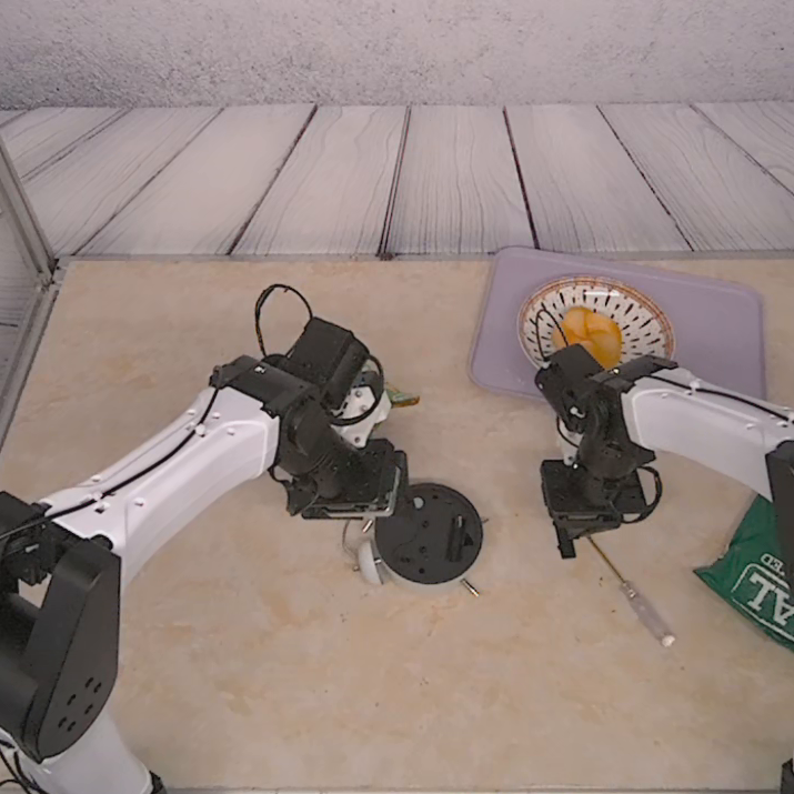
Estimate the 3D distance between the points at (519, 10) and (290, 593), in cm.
71.3
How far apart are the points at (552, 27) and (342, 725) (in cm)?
80.3
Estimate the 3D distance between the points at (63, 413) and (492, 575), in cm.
57.7
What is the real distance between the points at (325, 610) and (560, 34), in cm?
71.6
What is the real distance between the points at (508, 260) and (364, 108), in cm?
31.7
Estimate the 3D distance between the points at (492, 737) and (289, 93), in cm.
77.3
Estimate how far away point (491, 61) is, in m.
1.031
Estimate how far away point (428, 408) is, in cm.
106.9
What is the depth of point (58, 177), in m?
1.160
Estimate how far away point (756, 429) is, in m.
0.589
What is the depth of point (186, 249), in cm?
126.3
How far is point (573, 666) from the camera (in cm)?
86.1
